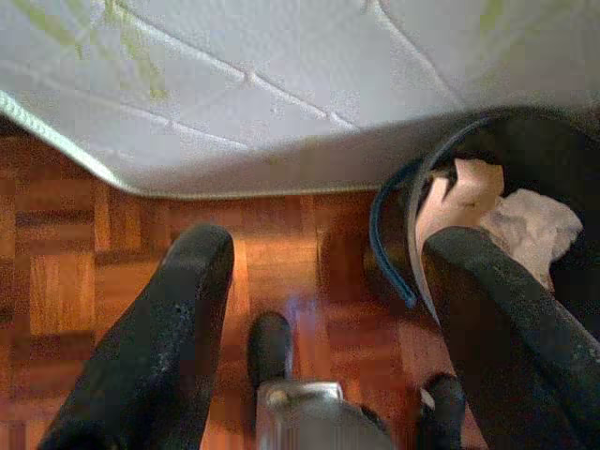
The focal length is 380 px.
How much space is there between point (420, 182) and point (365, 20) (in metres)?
0.21

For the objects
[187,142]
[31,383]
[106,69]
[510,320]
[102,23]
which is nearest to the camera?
[510,320]

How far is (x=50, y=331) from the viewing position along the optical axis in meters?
0.61

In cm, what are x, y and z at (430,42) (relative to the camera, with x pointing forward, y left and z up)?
(25.5, -8.5, 12.1)

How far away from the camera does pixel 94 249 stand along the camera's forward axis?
631 millimetres

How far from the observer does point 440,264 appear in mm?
95

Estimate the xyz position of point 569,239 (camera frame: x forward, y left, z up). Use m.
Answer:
(0.494, -0.346, -0.021)

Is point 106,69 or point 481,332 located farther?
point 106,69

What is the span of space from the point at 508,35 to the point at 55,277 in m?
0.69

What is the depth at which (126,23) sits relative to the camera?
0.20 metres

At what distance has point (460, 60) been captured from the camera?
0.924 ft

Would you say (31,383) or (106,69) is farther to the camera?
(31,383)

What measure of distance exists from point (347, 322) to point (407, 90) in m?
0.43

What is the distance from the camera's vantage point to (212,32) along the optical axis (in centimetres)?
21.8

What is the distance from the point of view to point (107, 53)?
22.5 centimetres

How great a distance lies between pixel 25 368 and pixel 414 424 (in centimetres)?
62.5

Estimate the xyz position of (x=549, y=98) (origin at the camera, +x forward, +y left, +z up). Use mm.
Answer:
(370, -239, 121)

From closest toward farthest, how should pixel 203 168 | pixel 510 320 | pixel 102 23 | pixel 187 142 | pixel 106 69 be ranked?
pixel 510 320 → pixel 102 23 → pixel 106 69 → pixel 187 142 → pixel 203 168

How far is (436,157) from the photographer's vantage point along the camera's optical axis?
40.5cm

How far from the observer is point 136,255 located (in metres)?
0.63

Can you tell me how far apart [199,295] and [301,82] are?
244mm

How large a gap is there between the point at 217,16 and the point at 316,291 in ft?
1.66

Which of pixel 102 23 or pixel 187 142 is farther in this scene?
pixel 187 142
